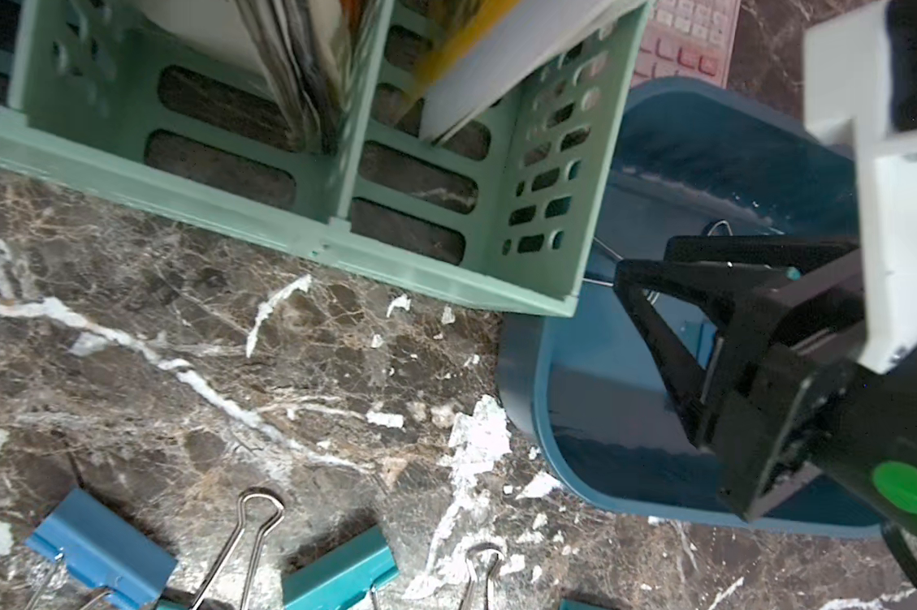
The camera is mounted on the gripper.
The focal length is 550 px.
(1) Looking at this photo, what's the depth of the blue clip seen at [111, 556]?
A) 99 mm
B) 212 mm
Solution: B) 212 mm
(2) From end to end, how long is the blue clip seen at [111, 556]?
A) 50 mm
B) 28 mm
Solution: A) 50 mm
